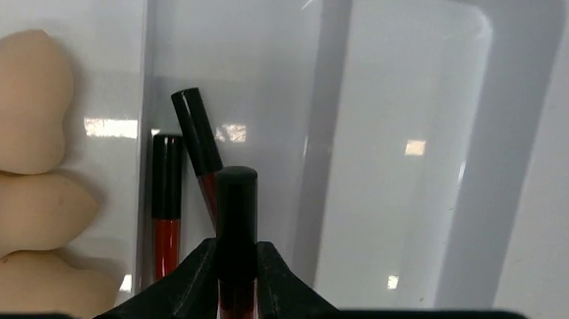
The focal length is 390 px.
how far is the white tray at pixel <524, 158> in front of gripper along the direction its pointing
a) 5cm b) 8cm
b
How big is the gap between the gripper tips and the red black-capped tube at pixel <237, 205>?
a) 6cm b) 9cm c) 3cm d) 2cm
c
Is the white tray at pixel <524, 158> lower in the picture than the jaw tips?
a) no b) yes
a
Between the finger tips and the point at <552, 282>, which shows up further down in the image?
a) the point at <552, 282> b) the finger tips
a
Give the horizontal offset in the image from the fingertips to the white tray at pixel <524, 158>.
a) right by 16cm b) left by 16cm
a
